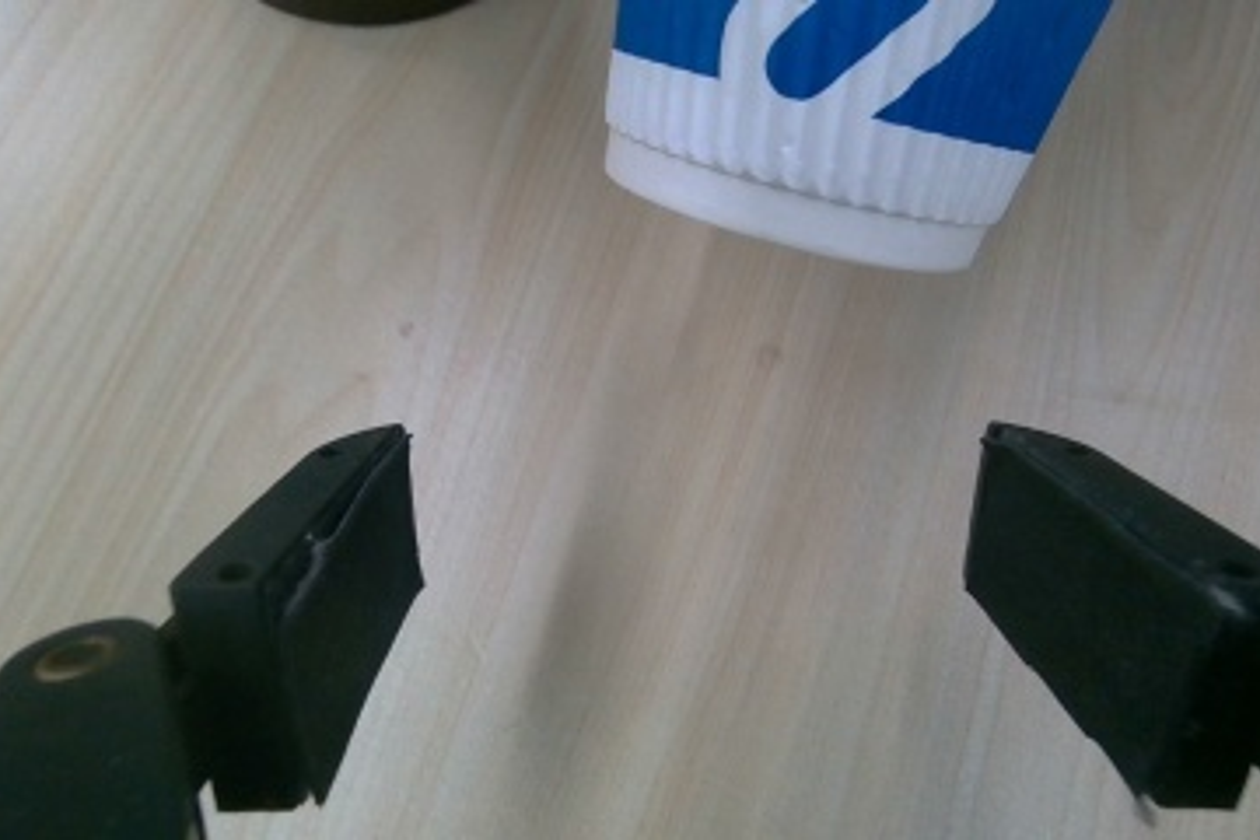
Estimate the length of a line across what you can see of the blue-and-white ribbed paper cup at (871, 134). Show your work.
Actual size: about 5.6 cm
Edges: (610, 134), (1041, 134)
Size in the image = 1041 - 610 = 431 px
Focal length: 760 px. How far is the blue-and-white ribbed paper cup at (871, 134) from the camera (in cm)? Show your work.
Depth = focal length * actual size / size in the image = 760 * 5.6 / 431 = 9.9 cm
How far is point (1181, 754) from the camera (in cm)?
6.7
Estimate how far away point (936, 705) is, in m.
0.163
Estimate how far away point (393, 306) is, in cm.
17.9
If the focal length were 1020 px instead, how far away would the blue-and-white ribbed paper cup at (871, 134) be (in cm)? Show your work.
Depth = focal length * actual size / size in the image = 1020 * 5.6 / 431 = 13.3 cm
